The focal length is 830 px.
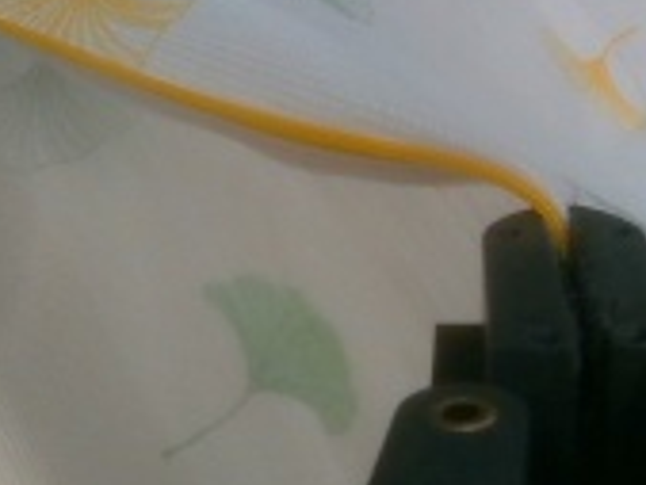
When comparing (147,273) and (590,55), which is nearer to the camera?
(147,273)

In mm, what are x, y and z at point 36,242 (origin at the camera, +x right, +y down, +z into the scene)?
(-76, 0, 243)

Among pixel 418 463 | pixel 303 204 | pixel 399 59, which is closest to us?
pixel 418 463

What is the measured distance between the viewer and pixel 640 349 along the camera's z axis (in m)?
0.073

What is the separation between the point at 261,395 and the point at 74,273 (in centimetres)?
6.1

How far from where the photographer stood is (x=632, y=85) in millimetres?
319

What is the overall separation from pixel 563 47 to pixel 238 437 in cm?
19.6

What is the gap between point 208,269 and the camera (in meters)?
0.250

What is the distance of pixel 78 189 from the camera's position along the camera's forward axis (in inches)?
9.95

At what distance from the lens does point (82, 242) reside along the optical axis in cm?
24.6

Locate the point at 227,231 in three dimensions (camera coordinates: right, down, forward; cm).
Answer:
(-2.7, -0.4, 25.6)

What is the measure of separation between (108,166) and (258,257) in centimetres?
5.1

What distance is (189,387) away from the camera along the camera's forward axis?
9.20 inches

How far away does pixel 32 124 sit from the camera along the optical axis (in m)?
0.258

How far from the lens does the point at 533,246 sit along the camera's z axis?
9.9 cm

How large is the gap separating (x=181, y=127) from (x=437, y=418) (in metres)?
0.211

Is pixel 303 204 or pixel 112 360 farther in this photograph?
pixel 303 204

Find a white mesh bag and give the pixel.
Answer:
(246, 204)
